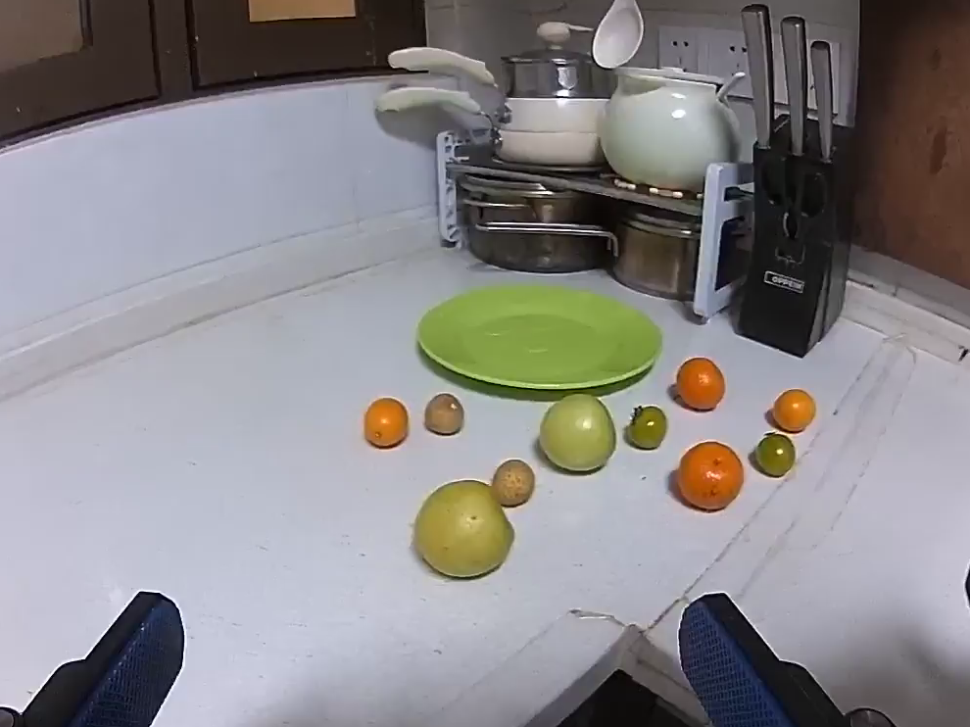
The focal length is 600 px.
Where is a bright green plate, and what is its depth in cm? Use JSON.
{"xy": [511, 333], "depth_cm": 56.7}
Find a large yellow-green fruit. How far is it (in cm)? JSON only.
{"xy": [462, 528], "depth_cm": 29.2}
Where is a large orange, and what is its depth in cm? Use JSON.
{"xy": [707, 470], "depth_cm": 33.0}
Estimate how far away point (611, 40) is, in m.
0.59
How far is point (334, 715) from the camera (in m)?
0.24
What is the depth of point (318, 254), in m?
0.72
